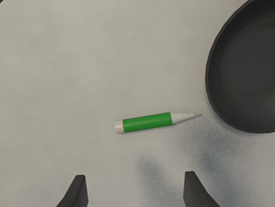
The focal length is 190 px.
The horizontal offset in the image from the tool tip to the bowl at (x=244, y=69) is 13 cm to the right.
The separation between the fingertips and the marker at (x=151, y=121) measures 11 cm.
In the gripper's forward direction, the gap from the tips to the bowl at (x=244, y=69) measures 12 cm.
